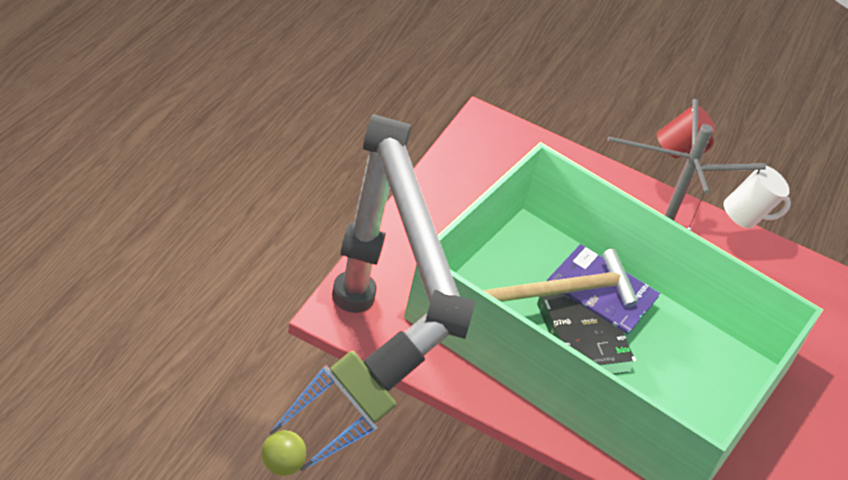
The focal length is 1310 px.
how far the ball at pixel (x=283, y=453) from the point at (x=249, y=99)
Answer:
roughly 1.93 metres
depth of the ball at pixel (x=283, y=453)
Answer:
roughly 1.93 metres
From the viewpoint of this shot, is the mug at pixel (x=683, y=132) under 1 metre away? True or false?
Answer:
false
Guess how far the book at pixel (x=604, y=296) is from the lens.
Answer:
roughly 2.42 metres
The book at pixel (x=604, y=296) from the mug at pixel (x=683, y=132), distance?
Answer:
roughly 0.36 metres
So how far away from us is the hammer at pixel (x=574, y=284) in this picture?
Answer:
roughly 2.36 metres
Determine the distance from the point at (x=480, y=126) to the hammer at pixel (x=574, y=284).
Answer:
roughly 0.53 metres
